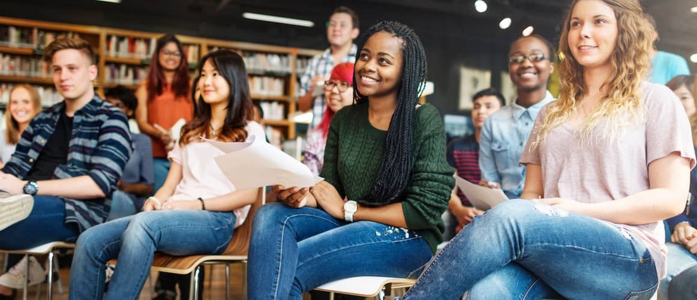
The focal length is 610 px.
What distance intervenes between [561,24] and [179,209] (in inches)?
55.7

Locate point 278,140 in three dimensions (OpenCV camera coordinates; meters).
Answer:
(-0.89, -0.12, 7.76)

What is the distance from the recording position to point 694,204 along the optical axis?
2018mm

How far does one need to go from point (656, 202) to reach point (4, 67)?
7100 mm

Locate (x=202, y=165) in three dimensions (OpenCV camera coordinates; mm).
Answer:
(-566, 60, 2365)

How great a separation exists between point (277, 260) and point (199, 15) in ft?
27.1

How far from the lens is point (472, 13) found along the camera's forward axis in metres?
4.91

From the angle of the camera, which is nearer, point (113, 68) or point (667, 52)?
point (667, 52)

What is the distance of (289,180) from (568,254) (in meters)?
0.71

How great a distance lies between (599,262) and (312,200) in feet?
2.66

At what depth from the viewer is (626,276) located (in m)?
1.35

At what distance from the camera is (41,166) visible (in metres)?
2.63

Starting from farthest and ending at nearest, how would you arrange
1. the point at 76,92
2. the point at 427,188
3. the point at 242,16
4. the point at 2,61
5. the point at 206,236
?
1. the point at 242,16
2. the point at 2,61
3. the point at 76,92
4. the point at 206,236
5. the point at 427,188

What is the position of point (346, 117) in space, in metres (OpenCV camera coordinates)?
(-0.01, -0.11, 1.99)

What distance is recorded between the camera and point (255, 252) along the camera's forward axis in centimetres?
161

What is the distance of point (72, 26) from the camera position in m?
6.87

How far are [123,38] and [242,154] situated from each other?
6.37m

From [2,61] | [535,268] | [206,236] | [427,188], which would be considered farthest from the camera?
[2,61]

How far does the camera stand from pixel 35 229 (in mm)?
2244

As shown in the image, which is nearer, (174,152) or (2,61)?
(174,152)

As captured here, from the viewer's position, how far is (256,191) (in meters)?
2.28

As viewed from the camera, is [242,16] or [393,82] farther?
[242,16]

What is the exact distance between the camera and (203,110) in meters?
2.52
